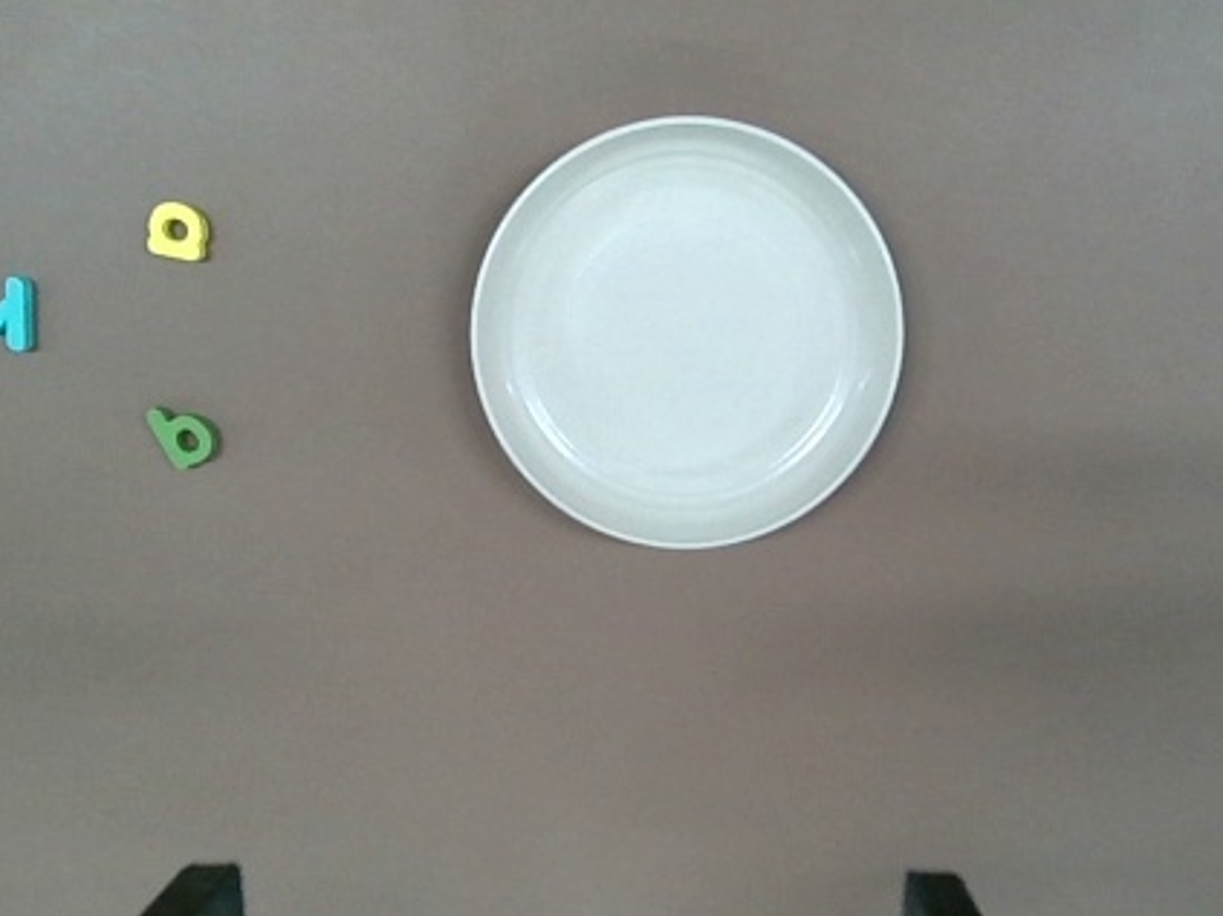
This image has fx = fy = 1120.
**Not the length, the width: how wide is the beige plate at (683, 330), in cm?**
I'd estimate 19.9 centimeters.

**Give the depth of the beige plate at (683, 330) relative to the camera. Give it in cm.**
I'd say 53.2 centimeters.

